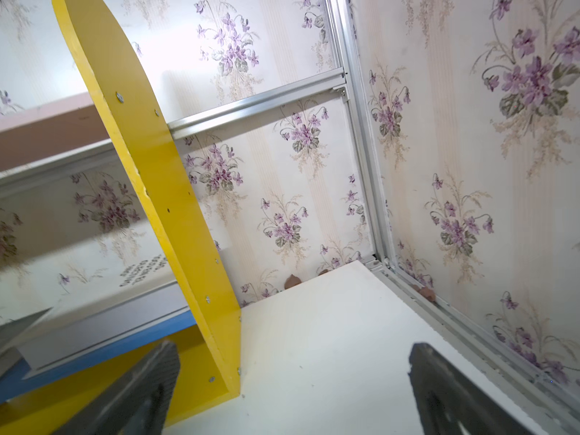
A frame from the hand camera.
> How much is the distance from the surface at (236, 219) to the surface at (570, 76)?
53.2 cm.
> Between the surface at (114, 95) and the surface at (147, 262), which is nearer the lens?
The surface at (114, 95).
> Which is closer to the camera if you compare the surface at (577, 347) and the surface at (236, 219)?
The surface at (577, 347).
> Camera-to-surface at (570, 76) range?
23.2 cm.
> How far is the surface at (526, 215) from me, looking through this camera?
30.0 cm.
> camera to the surface at (386, 227) distance pls
60.5 cm.
